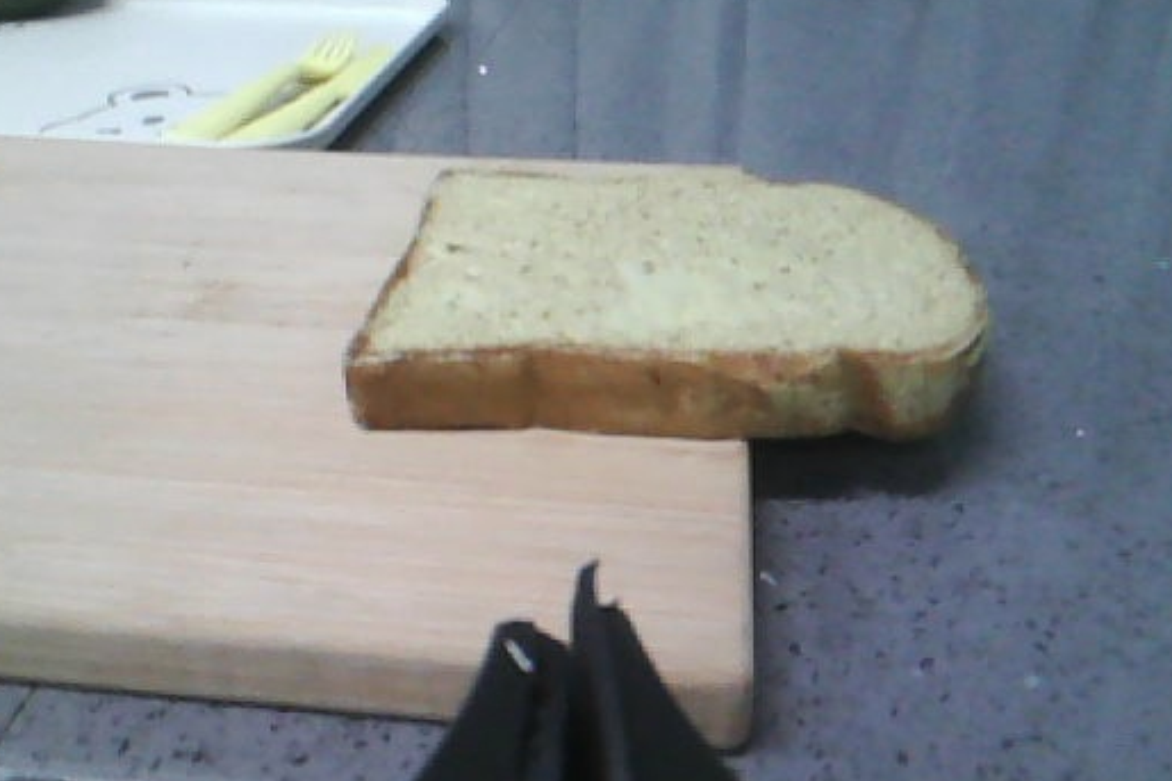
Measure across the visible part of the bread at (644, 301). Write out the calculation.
Physical span ≈ 14.0 cm
Edges: (380, 293), (985, 312)
Span in the image = sqrt((985 - 380)^2 + (312 - 293)^2) = 605 px
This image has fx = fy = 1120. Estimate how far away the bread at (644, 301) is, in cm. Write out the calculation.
Depth = focal length * physical span / span in the image = 1120 * 14.0 / 605 = 25.9 cm
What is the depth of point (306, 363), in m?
0.28
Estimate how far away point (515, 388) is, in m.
0.24
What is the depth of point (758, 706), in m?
0.20
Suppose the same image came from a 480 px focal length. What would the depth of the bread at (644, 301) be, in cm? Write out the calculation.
Depth = focal length * physical span / span in the image = 480 * 14.0 / 605 = 11.1 cm
